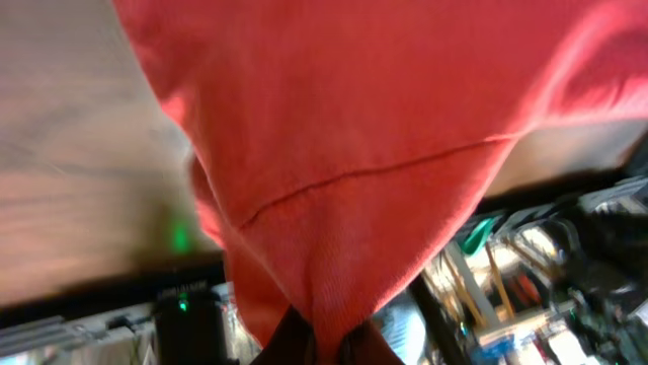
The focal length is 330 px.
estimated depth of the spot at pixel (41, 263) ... 10.1 inches
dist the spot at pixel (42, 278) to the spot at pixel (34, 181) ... 4.7 inches
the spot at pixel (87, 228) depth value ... 9.7 inches
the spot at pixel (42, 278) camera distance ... 10.7 inches
